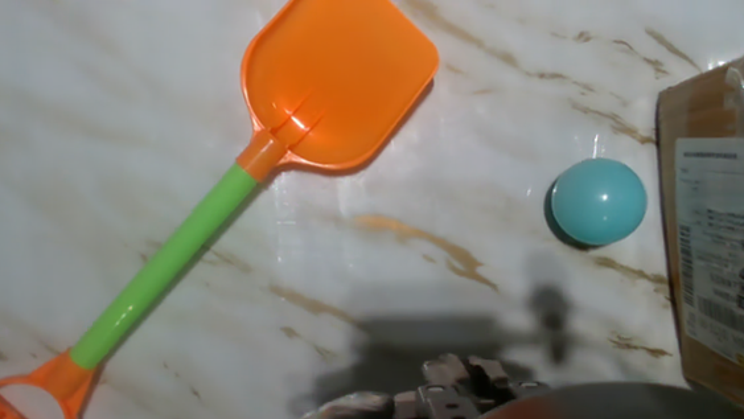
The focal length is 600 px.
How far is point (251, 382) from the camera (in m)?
0.413
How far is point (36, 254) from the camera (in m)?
0.407
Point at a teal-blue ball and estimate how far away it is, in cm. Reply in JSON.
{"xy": [600, 202], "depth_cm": 36.5}
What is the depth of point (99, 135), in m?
0.405
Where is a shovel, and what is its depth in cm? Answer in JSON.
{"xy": [341, 60], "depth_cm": 38.8}
